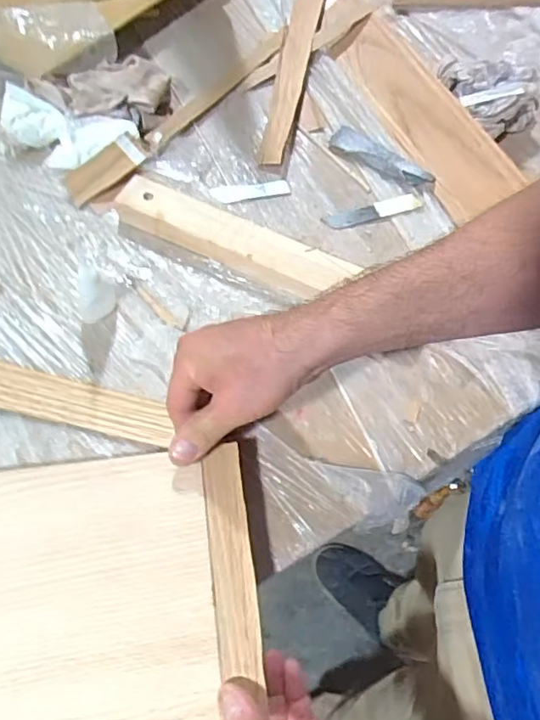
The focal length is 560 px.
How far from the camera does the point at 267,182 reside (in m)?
0.58

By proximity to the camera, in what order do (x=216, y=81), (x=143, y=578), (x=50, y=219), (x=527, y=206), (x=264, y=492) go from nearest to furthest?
(x=527, y=206) < (x=143, y=578) < (x=264, y=492) < (x=50, y=219) < (x=216, y=81)

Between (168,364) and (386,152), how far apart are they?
0.33 metres

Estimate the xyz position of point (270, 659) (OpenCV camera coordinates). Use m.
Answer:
(0.000, 0.198, 0.374)

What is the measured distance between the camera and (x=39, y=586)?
363 mm

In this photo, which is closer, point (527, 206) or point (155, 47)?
point (527, 206)

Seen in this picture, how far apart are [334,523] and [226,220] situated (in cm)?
28.7

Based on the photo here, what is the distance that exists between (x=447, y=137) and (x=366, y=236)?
14.4cm

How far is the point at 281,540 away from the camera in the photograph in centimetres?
41.8

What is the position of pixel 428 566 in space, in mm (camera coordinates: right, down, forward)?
(226, 295, 805)

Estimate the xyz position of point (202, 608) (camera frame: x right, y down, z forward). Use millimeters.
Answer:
(-44, 161, 367)

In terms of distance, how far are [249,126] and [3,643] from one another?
52.7 centimetres

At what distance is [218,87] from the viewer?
2.139ft

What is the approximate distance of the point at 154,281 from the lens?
1.667ft

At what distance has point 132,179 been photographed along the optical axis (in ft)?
1.76

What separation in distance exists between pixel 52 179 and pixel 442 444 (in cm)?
45.4

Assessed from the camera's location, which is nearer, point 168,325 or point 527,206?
point 527,206

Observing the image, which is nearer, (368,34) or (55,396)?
(55,396)

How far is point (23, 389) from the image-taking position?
451mm

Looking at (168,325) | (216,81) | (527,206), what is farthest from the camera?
(216,81)

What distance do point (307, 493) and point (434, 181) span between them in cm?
34.9

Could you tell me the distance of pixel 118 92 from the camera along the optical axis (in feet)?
1.93

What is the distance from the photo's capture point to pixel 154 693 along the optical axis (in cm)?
34.4
